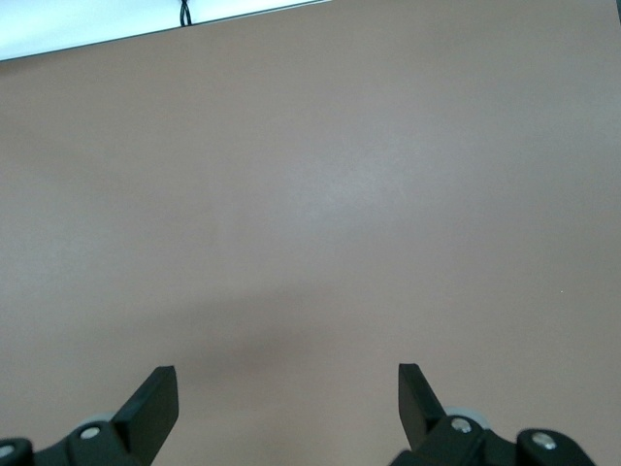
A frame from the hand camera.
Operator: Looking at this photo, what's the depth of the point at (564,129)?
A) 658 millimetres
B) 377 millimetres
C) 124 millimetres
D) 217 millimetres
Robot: A) 658 millimetres
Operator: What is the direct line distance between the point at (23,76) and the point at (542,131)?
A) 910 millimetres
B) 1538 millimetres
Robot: A) 910 millimetres
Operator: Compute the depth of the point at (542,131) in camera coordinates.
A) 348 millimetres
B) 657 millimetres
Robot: B) 657 millimetres
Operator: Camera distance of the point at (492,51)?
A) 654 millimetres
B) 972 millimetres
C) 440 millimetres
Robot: A) 654 millimetres
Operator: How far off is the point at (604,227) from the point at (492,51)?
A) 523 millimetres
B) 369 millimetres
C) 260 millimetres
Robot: B) 369 millimetres
